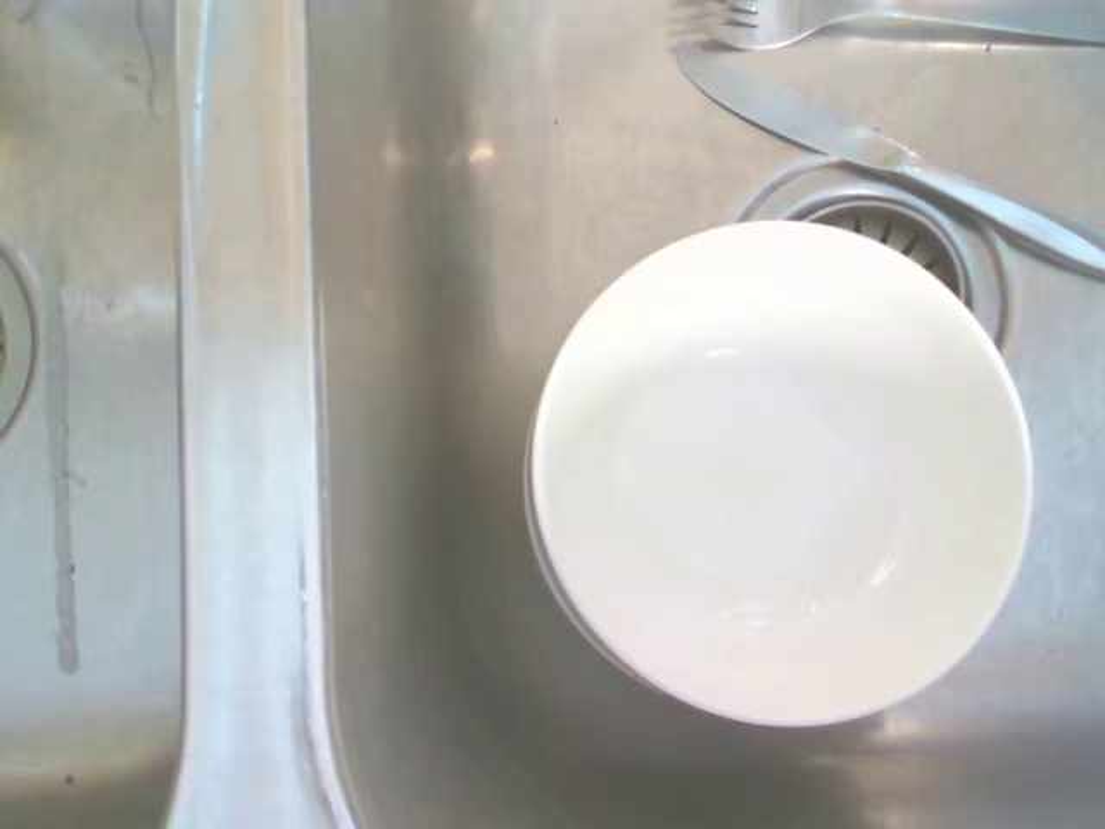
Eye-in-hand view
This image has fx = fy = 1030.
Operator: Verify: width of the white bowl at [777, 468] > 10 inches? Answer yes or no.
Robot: No.
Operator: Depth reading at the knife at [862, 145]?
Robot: Approximately 16.4 inches.
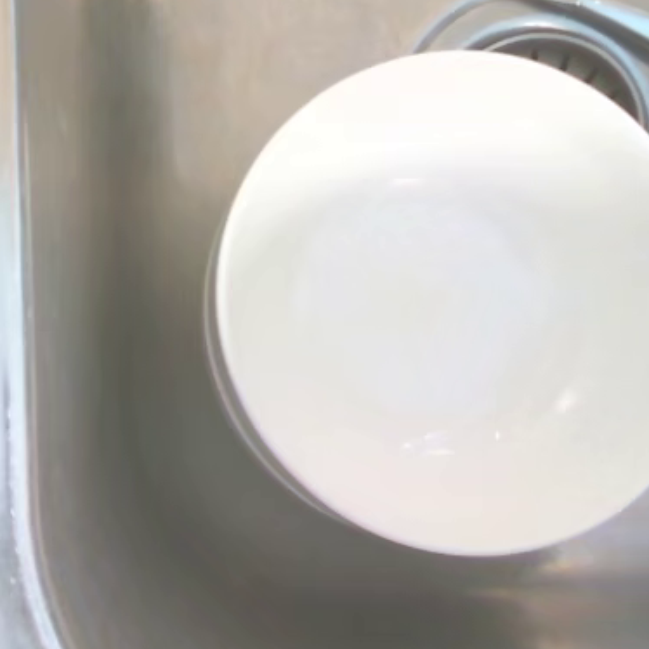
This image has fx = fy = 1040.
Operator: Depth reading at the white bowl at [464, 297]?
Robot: Approximately 13.4 inches.
